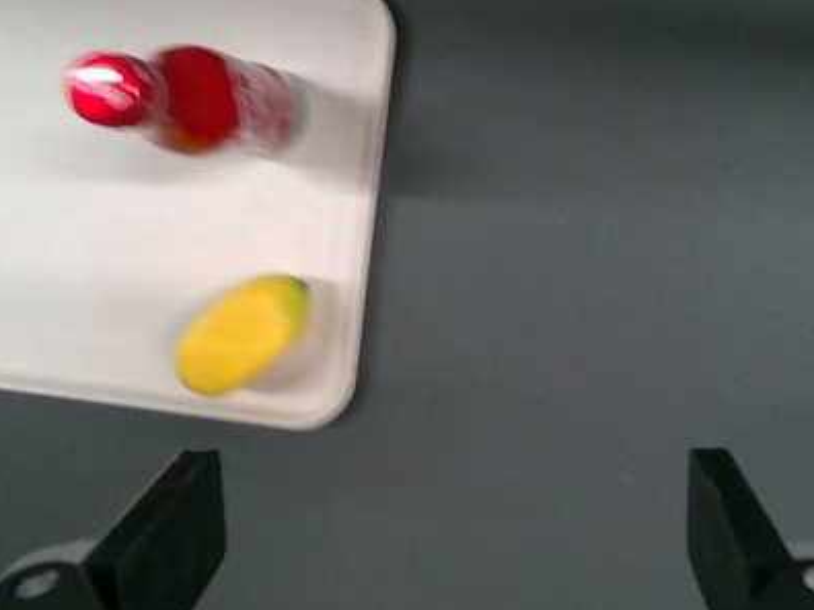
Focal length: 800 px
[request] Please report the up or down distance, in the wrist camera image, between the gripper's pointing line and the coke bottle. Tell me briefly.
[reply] Move 7.0 cm up.
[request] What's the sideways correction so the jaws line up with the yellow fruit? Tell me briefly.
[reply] Roughly 13.0 cm to the left for the yellow fruit.
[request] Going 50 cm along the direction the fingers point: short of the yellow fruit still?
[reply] nope
